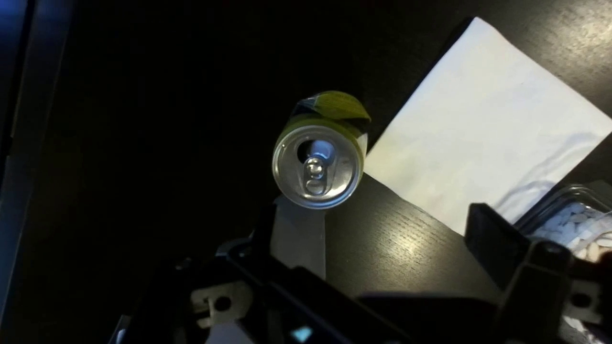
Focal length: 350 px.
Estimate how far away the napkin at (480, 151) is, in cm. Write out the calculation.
Real span ≈ 16.5 cm
Edge pixels: (432, 215), (545, 69)
Apparent span = √((545 - 432)² + (215 - 69)²) = 185 px
Depth = focal length × real span / apparent span = 350 × 16.5 / 185 = 31.2 cm
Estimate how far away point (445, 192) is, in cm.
35.5
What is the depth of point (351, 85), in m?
0.33
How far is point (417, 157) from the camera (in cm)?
34.6
